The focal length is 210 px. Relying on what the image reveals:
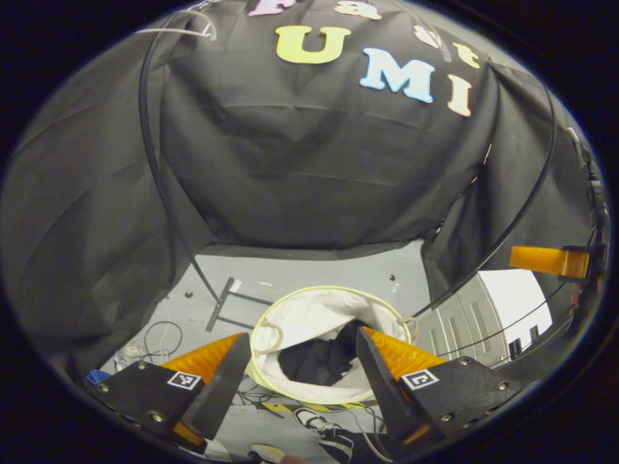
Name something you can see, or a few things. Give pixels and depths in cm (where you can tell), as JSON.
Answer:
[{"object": "white laundry hamper", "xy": [309, 312], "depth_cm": 62.3}, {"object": "black clothes", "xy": [320, 361]}]

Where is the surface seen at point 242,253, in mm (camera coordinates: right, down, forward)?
(-416, 153, 1229)

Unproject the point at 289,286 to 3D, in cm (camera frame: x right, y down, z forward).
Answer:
(-11.4, 36.3, 116.5)

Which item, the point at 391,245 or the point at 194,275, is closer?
the point at 194,275

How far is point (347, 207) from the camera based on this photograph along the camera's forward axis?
43.60 inches

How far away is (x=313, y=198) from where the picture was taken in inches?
40.61

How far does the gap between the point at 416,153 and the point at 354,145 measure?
36.5 centimetres

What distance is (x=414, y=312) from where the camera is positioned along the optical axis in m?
1.166

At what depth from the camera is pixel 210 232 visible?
111.4 cm

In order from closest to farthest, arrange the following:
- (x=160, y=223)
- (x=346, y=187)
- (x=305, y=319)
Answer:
1. (x=305, y=319)
2. (x=160, y=223)
3. (x=346, y=187)

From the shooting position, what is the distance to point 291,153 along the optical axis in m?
0.844

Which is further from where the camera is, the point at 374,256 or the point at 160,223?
the point at 374,256

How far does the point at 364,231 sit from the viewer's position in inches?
50.04

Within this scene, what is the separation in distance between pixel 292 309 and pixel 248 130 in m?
0.791

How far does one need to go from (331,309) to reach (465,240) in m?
1.182

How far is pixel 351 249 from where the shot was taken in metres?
1.384

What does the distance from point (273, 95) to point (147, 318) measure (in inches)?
57.34

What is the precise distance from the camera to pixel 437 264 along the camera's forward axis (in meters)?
1.414
